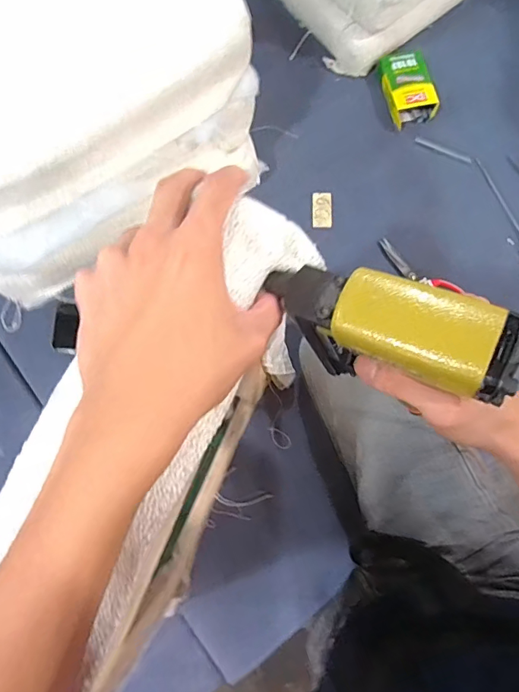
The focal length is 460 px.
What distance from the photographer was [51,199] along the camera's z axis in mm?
585

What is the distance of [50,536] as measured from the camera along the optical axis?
196 millimetres

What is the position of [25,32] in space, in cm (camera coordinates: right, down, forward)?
(-27.4, -36.9, 54.5)

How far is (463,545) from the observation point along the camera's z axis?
49.2 cm

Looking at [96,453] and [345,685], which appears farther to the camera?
[345,685]

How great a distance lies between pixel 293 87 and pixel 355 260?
0.344 m

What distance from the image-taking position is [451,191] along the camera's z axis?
2.549ft

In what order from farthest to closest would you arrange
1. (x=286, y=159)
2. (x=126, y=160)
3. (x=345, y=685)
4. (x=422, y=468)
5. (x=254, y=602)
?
(x=286, y=159) > (x=254, y=602) > (x=126, y=160) > (x=422, y=468) > (x=345, y=685)

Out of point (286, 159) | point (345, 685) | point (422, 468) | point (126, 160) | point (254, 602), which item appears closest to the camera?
point (345, 685)

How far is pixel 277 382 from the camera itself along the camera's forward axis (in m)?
0.689

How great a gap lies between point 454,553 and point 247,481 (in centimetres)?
29.6

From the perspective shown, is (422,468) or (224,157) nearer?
(422,468)

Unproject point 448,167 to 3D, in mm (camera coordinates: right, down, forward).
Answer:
(331, -313, 782)

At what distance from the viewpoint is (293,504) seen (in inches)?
26.59

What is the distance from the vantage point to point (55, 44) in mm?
554

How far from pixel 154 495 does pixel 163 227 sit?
13.9 centimetres

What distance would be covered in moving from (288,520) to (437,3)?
0.892m

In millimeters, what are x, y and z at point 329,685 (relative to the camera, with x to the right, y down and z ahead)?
(71, 342, 462)

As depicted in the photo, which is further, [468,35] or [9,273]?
[468,35]

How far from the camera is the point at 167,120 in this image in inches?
23.15

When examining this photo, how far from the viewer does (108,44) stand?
56.2 centimetres

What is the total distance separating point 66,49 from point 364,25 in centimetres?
47.3

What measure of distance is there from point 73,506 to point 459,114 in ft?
2.923
